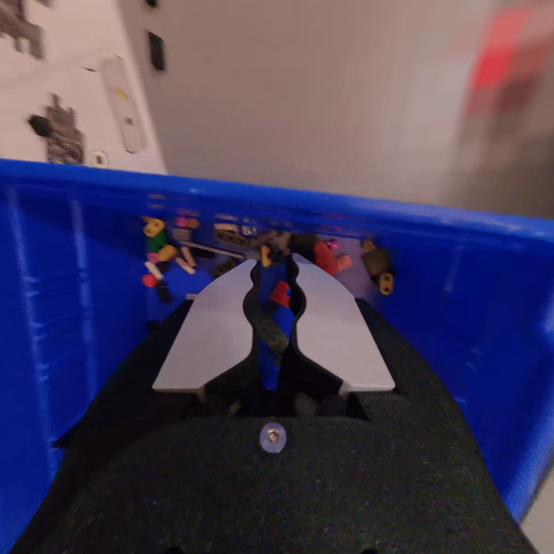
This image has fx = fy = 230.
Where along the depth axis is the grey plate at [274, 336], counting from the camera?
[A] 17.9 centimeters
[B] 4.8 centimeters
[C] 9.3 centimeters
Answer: A
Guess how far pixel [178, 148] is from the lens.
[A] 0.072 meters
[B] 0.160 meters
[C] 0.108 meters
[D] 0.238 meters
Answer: B
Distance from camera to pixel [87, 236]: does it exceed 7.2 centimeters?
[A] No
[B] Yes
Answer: B
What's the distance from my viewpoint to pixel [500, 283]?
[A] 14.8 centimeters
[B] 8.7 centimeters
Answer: B
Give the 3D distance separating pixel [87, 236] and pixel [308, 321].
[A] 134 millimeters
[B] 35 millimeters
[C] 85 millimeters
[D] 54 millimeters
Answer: A
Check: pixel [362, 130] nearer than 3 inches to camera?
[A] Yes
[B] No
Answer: B
